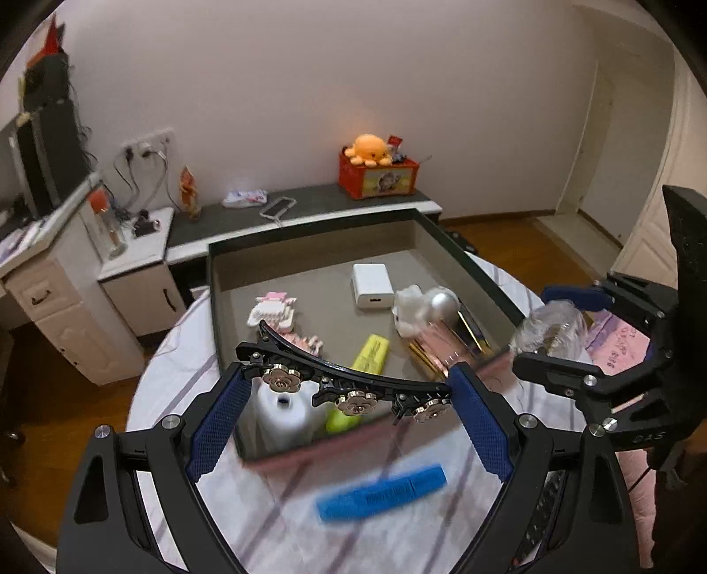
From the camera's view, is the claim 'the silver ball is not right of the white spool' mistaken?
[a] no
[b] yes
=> [b]
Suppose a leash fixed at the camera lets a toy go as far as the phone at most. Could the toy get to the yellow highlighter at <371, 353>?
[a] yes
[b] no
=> [a]
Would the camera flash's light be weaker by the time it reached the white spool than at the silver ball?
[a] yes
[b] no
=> [b]
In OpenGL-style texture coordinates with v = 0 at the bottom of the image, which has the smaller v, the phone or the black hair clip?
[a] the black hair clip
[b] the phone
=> [a]
